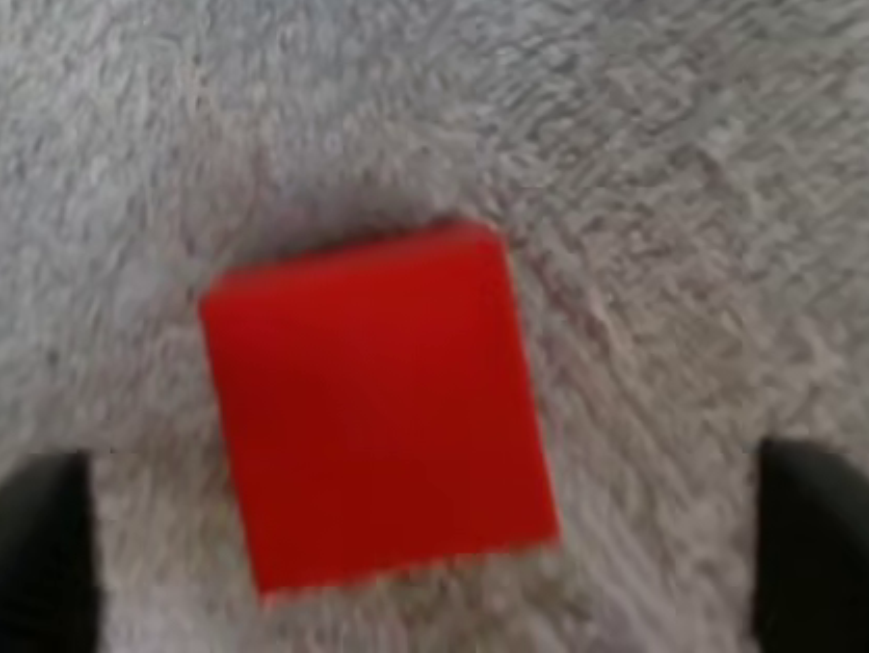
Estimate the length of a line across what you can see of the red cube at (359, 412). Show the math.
True size ≈ 3.9 cm
Edges: (225, 440), (529, 378)
Size in the image = sqrt((529 - 225)^2 + (440 - 378)^2) = 310 px
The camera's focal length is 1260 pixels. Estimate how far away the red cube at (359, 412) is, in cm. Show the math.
Depth = focal length * true size / size in the image = 1260 * 3.9 / 310 = 15.9 cm
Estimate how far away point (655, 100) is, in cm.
20.1
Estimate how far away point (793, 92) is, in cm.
20.1
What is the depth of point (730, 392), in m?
0.202
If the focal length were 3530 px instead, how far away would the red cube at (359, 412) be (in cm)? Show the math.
Depth = focal length * true size / size in the image = 3530 * 3.9 / 310 = 44.4 cm
